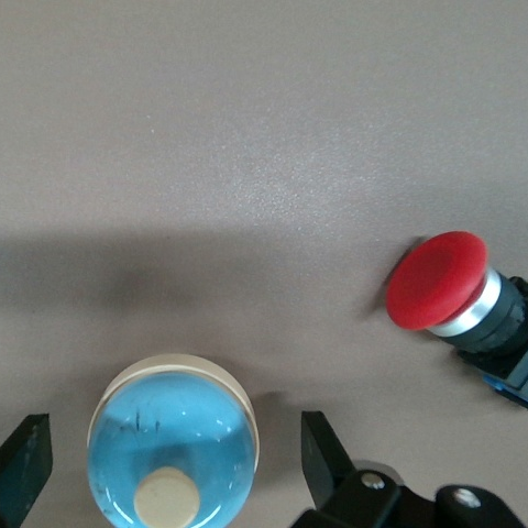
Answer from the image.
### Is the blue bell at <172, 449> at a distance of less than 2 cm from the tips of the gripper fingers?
no

